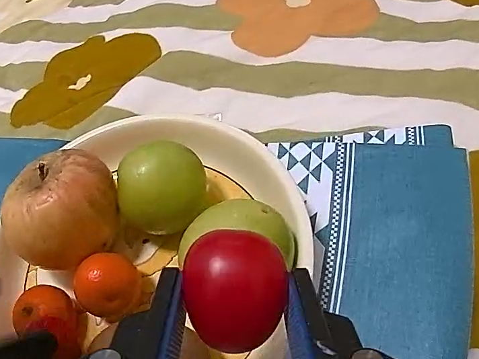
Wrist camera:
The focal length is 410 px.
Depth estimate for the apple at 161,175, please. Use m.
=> 0.21 m
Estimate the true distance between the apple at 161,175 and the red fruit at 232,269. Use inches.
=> 5 in
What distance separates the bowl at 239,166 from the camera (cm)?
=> 25 cm
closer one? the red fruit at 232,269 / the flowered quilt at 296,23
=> the red fruit
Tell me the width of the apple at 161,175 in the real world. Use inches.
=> 2 in
